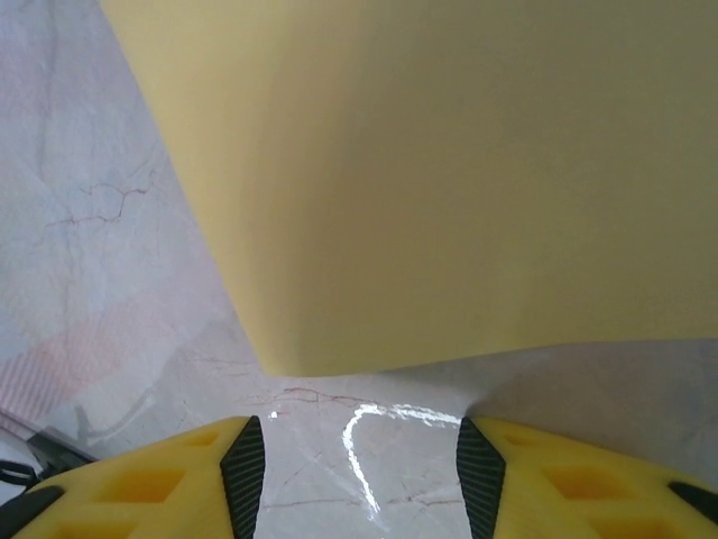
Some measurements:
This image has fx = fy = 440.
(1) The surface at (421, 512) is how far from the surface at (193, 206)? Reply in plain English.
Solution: I get 9.7 cm.
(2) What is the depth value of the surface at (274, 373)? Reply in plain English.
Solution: Somewhere near 12.2 cm.
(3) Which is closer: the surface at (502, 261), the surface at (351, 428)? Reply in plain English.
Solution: I'd say the surface at (502, 261).
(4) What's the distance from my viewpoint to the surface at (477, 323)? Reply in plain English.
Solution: Looks like 7.8 cm.
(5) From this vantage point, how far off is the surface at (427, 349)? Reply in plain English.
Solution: Close to 8.7 cm.
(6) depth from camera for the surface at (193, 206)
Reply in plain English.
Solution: About 10.8 cm.
